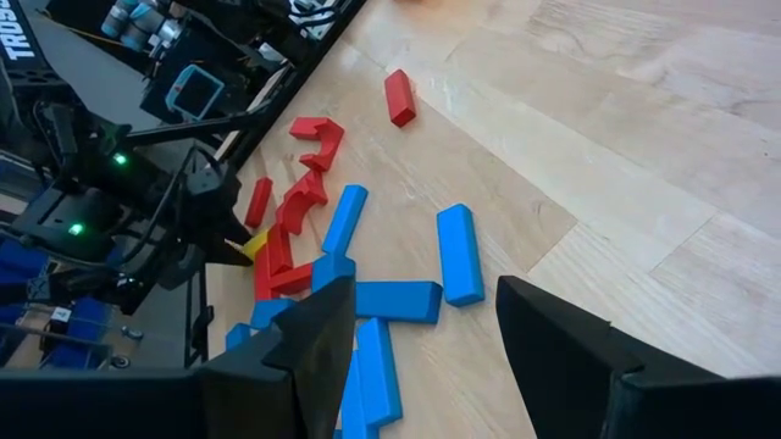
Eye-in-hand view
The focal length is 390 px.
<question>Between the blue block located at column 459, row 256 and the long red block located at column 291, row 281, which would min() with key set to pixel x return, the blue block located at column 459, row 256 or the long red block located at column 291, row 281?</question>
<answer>the long red block</answer>
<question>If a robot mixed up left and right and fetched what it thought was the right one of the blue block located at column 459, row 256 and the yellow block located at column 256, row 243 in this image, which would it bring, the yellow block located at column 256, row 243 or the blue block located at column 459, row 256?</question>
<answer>the yellow block</answer>
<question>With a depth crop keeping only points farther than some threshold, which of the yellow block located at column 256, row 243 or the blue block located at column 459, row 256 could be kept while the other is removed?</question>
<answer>the yellow block</answer>
